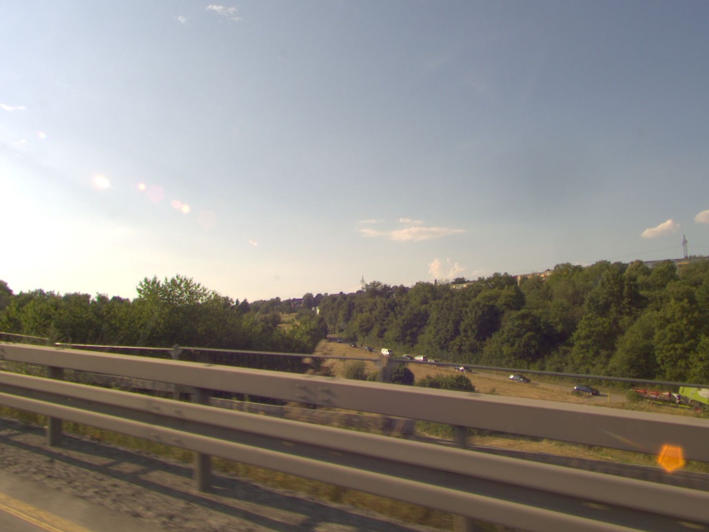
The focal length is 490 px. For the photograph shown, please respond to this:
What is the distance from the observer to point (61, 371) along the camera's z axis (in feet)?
15.2

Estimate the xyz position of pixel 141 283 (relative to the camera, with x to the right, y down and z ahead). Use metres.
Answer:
(-19.74, 1.50, 44.51)

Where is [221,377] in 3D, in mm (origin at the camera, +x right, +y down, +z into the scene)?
(-10766, 8546, 38728)

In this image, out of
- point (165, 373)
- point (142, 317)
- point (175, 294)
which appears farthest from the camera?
point (175, 294)

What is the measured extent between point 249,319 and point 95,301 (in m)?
16.4

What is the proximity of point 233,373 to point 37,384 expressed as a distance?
3335 centimetres

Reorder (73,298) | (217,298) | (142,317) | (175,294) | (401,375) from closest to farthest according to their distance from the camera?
1. (73,298)
2. (142,317)
3. (175,294)
4. (217,298)
5. (401,375)

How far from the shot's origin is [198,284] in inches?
1832

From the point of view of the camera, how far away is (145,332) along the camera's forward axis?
3913 cm

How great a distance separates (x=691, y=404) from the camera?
269ft

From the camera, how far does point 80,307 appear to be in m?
36.4

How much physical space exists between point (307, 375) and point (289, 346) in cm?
371

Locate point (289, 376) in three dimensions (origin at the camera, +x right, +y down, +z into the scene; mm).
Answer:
(-5667, 9126, 41792)

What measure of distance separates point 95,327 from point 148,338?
477 cm

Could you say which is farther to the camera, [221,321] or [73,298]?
[221,321]

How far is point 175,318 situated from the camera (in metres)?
40.5

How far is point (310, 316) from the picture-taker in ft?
154

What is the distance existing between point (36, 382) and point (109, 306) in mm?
31053

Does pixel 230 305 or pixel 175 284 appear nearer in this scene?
pixel 175 284

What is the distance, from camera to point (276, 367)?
42.4 metres

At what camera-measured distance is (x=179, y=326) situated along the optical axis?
39.7 metres

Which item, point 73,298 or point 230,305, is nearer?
point 73,298

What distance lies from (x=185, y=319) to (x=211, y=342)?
111 inches
